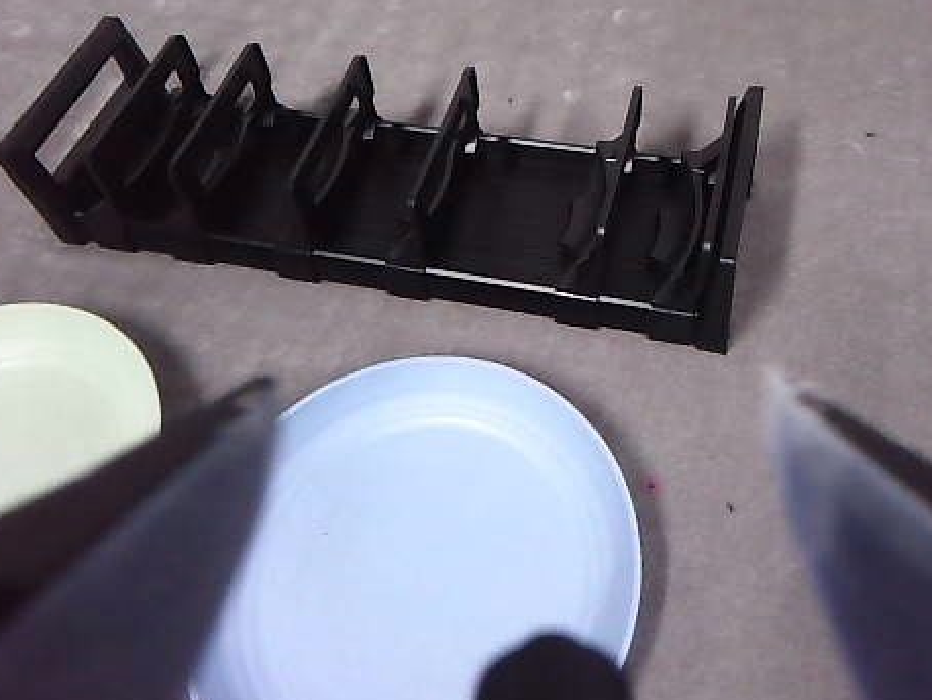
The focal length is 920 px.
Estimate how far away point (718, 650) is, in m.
0.390
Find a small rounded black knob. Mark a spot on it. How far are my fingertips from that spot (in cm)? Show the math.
Where the fingertips would meet: at (539, 399), depth: about 13.4 cm
Small rounded black knob: at (555, 680), depth: about 38.7 cm
Forward = object depth - fingertip depth = 38.7 - 13.4 = 25.3 cm
Right of the fingertips: about 0.7 cm
Down from the fingertips: about 16.7 cm
Straight-line distance = sqrt(forward^2 + right^2 + down^2) = sqrt(25.3^2 + 0.7^2 + 16.7^2) = 30.3 cm
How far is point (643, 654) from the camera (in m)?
0.392
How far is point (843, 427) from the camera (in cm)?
11.7
